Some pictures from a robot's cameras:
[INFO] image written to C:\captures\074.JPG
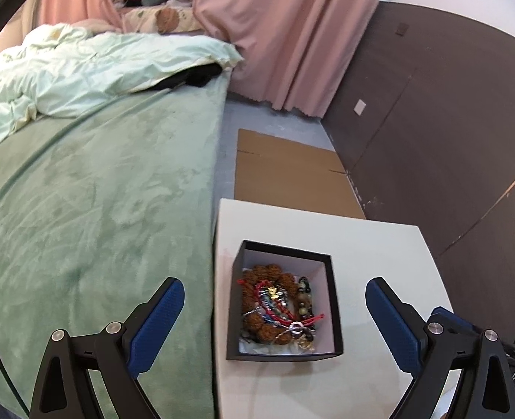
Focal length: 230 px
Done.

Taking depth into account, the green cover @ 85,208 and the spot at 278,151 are 1.149 metres apart.
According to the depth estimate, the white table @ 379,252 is 0.357 metres from the camera.
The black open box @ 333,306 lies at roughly 0.214 metres from the camera.
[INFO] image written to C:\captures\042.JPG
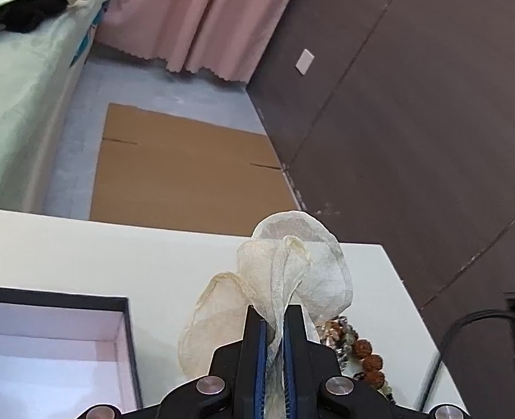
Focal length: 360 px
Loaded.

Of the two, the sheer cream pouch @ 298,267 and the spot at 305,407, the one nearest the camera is the spot at 305,407.
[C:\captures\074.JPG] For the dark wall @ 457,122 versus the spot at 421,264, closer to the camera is the spot at 421,264.
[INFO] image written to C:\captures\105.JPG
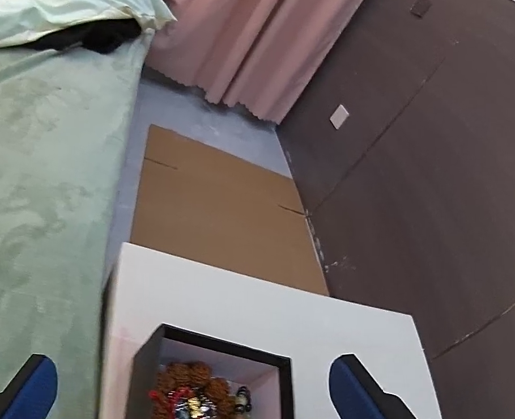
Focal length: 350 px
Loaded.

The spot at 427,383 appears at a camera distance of 0.411 metres.
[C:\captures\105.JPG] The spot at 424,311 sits 0.831 metres from the camera.
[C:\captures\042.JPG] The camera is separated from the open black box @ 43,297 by 0.171 metres.
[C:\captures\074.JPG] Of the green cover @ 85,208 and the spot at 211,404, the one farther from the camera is the green cover @ 85,208.
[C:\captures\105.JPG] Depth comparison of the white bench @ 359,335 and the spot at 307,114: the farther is the spot at 307,114.
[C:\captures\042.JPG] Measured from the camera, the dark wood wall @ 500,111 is 0.613 metres away.
